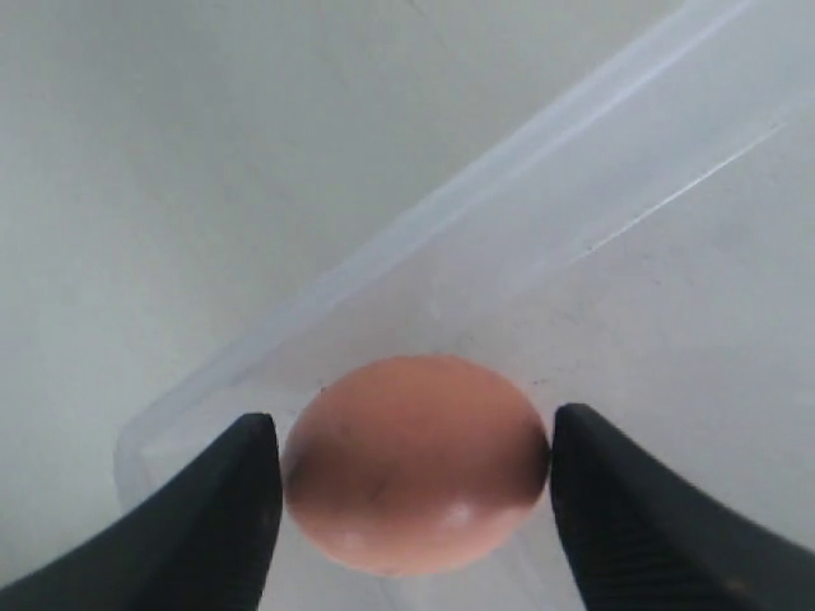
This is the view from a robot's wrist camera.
(1) I'd like the distance from the camera to the brown egg. I need it in centimeters.
Solution: approx. 10.9 cm
